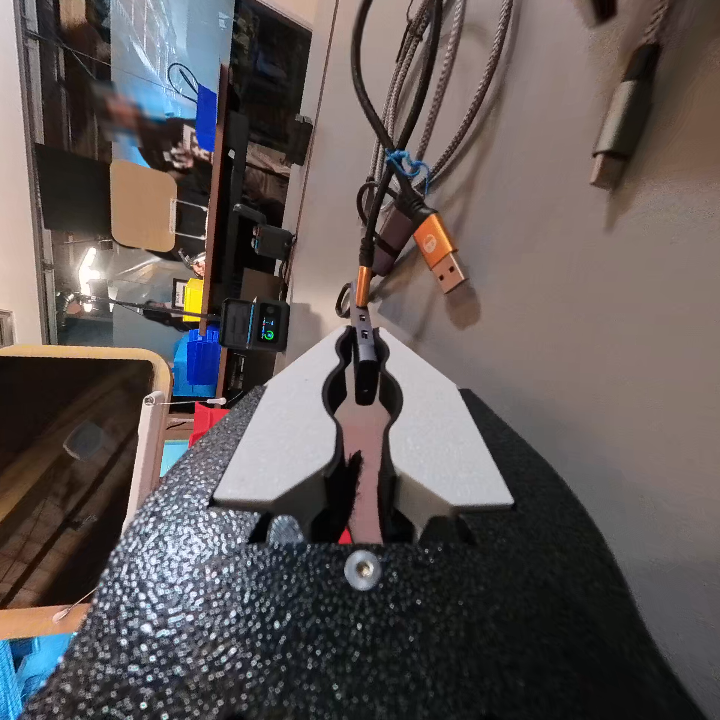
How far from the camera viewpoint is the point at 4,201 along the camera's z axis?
2677 millimetres

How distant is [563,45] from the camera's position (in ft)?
0.329

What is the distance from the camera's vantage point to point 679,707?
40 millimetres

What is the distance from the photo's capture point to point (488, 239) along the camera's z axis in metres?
0.122

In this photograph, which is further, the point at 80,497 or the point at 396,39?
the point at 80,497

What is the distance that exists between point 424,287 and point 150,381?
1.395 feet

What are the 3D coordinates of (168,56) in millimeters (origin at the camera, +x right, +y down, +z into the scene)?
(-1747, -2776, 2762)

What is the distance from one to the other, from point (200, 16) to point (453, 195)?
425.8cm

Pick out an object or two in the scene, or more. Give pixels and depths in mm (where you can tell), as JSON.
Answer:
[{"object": "blue twist tie", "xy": [405, 163]}, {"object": "orange usb-c plug", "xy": [364, 286], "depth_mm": 152}, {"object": "orange usb-a plug", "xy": [440, 255], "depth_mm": 121}, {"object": "grey table", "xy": [584, 389], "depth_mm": 85}, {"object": "slim grey hub", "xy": [364, 352], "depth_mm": 116}]

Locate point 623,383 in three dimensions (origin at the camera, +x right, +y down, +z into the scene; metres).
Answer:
(0.067, 0.006, 0.077)

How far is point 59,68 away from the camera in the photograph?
8.460 ft

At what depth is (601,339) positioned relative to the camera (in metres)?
0.082

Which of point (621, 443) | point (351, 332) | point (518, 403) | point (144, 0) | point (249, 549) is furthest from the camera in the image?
point (144, 0)

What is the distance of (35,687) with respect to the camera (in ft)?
14.178

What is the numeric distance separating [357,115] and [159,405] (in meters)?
0.414

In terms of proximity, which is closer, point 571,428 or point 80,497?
point 571,428

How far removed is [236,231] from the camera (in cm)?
153.7

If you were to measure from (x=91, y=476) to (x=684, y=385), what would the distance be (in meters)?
0.537
